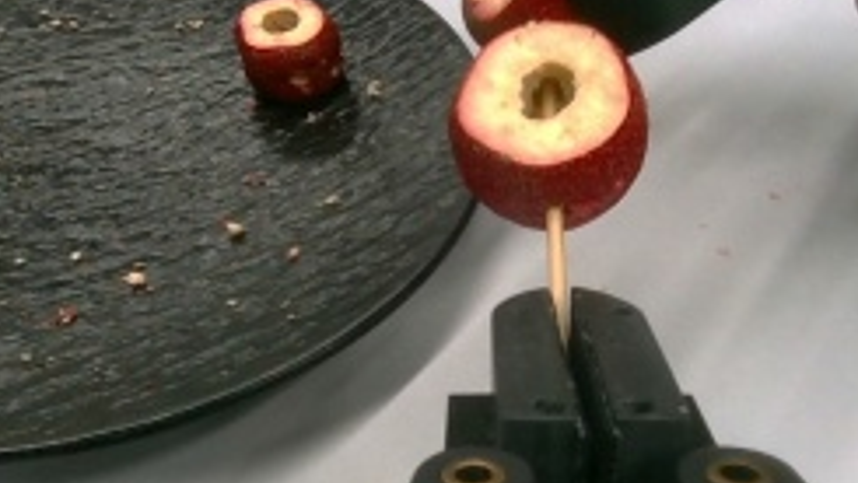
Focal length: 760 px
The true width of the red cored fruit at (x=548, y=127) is 1 inch.
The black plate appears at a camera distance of 8 inches.
